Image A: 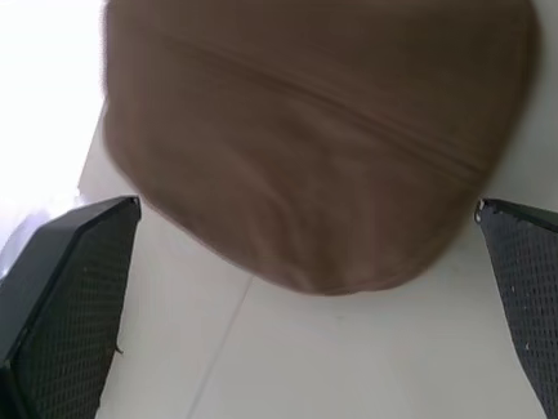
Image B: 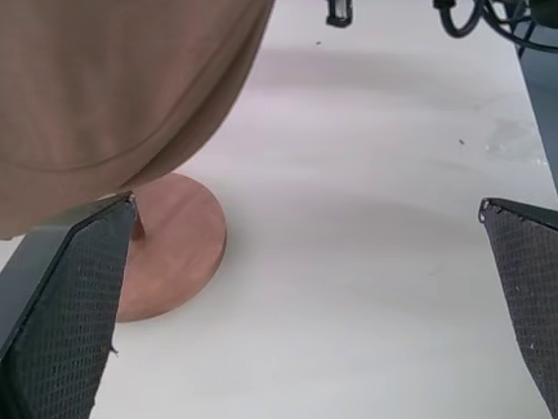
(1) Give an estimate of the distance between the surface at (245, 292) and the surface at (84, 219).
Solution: About 12.1 in apart.
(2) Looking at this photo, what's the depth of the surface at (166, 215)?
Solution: 16.3 in or so.
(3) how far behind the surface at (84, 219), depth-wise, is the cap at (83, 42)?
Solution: 4.3 in.
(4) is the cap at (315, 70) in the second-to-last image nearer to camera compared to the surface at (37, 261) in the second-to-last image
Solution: no
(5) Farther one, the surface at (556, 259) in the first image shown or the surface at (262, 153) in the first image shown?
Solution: My answer is the surface at (262, 153) in the first image shown.
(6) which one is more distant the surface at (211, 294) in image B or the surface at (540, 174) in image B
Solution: It's the surface at (540, 174) in image B.
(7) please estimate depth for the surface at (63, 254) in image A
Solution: Roughly 2.7 in from the viewpoint.
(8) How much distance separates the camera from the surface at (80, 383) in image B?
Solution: Close to 3.0 in.
